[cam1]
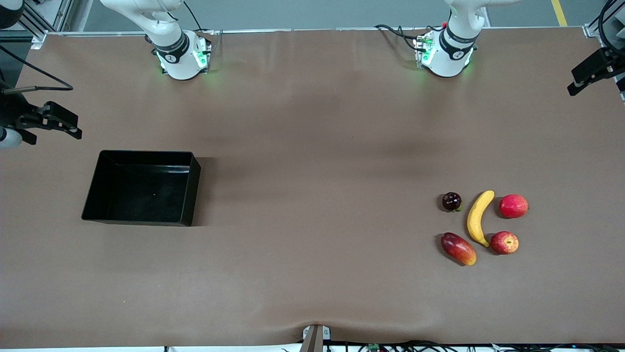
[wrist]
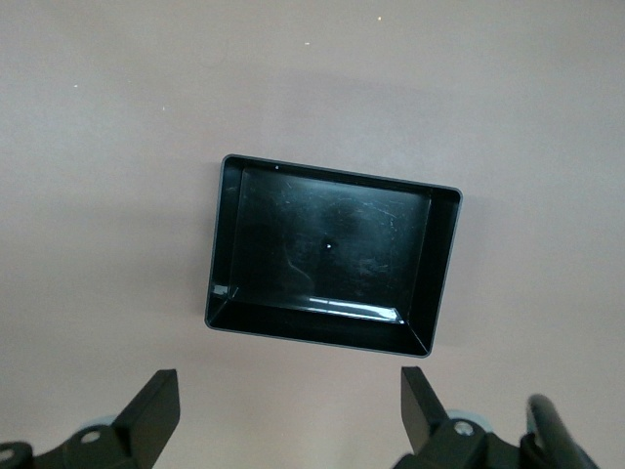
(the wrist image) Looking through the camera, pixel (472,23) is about 0.562 m away.
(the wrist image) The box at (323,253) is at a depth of 0.615 m.
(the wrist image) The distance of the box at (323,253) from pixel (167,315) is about 0.284 m.
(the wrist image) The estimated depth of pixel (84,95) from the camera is 0.584 m.
